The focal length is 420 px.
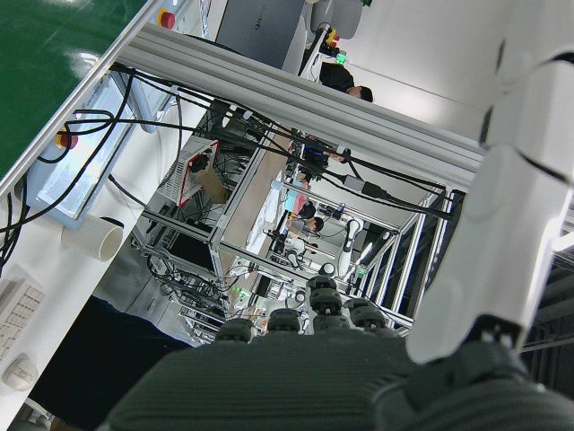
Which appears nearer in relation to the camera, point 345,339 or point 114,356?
point 345,339

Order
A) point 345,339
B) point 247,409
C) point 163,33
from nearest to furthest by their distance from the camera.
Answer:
point 247,409 < point 345,339 < point 163,33

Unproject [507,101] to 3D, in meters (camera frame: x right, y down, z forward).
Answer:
(0.052, -0.028, 0.098)

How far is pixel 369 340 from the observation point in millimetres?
106

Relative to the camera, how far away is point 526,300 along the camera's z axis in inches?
3.08

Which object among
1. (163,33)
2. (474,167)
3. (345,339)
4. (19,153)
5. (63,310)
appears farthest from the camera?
(63,310)

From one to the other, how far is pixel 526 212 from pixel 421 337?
3.3 centimetres

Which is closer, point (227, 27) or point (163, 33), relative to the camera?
point (163, 33)

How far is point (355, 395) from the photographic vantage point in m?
0.087

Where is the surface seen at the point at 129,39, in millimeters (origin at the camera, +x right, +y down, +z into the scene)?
(-145, -163, 380)

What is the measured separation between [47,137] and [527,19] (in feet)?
1.095

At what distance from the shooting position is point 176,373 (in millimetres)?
97

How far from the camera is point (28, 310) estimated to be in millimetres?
826

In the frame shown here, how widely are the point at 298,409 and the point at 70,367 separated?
1.256 metres

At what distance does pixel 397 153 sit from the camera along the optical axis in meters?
0.513

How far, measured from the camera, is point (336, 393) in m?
0.088

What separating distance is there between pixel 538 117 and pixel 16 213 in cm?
78.6

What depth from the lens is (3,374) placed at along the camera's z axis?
2.826 feet

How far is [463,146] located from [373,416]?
0.497 meters

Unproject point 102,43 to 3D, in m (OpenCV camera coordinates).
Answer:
(-0.155, -0.146, 0.347)

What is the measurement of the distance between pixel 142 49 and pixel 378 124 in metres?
0.323

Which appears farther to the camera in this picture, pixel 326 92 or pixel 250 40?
pixel 250 40

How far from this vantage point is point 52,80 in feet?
1.012
